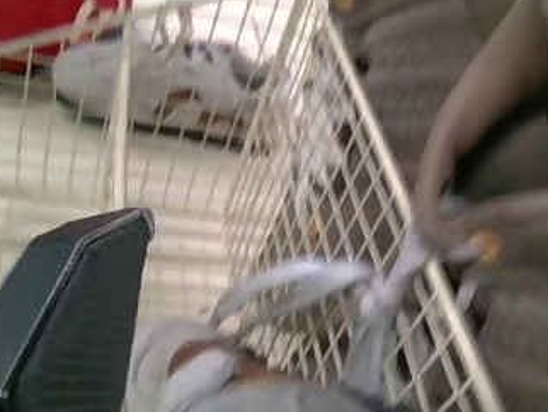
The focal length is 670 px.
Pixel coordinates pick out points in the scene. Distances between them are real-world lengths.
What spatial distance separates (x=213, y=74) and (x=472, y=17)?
0.788 ft

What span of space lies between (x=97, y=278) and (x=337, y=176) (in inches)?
6.92

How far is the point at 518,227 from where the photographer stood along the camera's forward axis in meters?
0.137

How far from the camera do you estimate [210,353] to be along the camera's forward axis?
0.169 meters

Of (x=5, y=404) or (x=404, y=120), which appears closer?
(x=5, y=404)

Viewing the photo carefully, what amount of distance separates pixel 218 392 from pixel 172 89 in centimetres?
30.3

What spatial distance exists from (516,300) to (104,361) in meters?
0.093

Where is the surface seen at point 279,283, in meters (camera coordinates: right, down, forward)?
(0.002, 0.021, 0.187)

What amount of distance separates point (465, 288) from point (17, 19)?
40.4 centimetres

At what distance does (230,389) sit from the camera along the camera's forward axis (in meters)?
0.153

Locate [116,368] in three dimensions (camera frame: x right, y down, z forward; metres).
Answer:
(-0.020, 0.021, 0.088)

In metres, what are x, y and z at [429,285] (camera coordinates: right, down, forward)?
(0.038, 0.019, 0.160)

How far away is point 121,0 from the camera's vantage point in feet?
1.722

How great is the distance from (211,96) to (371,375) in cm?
28.7

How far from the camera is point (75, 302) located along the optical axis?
0.074 metres

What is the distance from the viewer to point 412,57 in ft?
0.723

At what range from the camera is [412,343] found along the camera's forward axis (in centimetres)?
16.3

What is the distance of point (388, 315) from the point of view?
0.167m

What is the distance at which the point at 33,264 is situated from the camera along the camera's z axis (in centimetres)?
7.6
